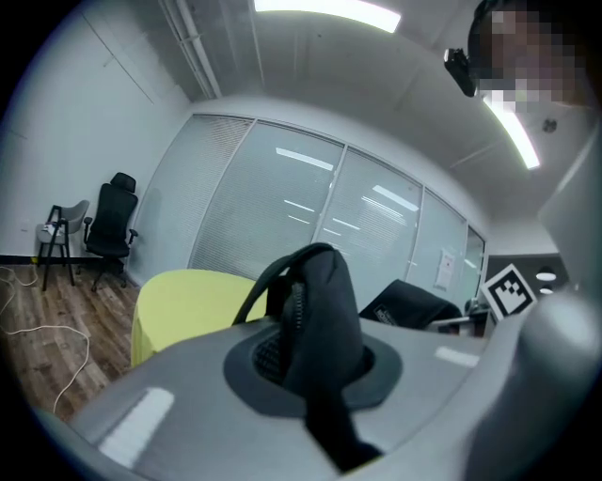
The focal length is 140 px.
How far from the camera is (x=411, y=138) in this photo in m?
1.490

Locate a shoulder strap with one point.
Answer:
(320,302)

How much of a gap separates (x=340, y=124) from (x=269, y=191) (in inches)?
48.01

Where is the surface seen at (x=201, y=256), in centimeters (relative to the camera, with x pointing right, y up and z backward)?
(-97.3, -16.1, -119.3)

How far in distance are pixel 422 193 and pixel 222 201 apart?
7.620ft

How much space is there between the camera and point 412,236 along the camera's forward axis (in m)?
1.391

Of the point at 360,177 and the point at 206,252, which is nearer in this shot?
the point at 206,252

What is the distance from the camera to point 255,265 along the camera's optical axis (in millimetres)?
1229

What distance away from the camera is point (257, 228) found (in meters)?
1.257

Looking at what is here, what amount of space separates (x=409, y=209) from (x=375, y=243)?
654 millimetres

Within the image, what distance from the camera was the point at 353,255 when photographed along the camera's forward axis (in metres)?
1.312

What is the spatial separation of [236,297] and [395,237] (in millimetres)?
1556

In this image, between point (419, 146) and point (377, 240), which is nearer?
point (377, 240)

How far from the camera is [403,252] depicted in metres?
1.366

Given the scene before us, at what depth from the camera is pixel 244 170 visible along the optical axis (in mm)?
1290

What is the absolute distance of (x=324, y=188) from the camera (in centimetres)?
133.7

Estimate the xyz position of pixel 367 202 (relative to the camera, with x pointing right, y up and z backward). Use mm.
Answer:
(663, 392, -1366)

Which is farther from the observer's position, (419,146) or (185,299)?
(419,146)
